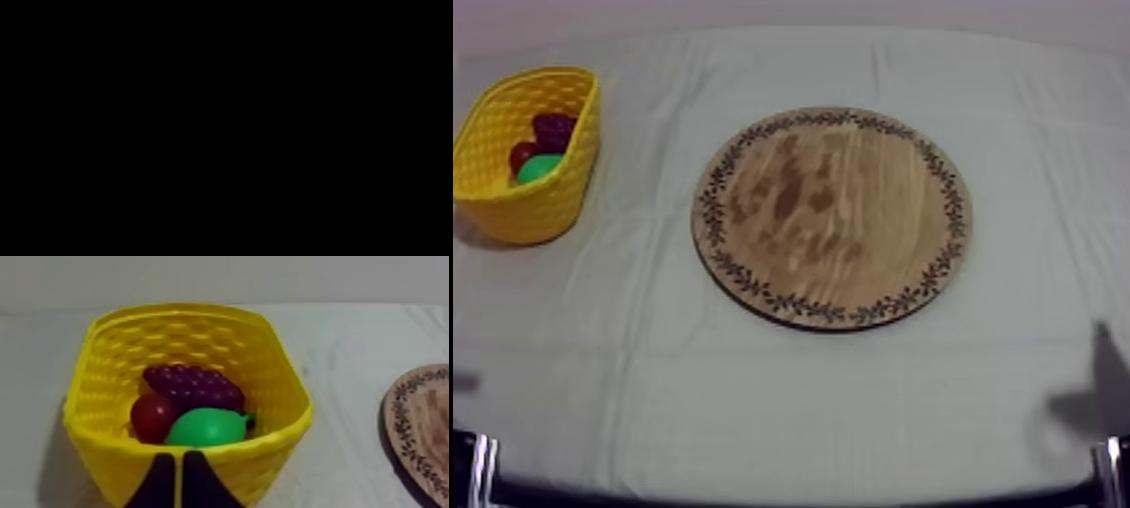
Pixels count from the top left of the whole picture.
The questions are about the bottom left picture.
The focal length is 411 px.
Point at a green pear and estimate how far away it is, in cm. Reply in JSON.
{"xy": [208, 427], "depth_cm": 34.9}
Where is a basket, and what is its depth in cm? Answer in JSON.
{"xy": [121, 470], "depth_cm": 26.7}
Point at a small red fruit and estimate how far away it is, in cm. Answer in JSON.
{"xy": [152, 415], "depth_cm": 38.5}
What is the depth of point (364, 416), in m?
0.420
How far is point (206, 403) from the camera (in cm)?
40.0
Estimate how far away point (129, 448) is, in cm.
25.4
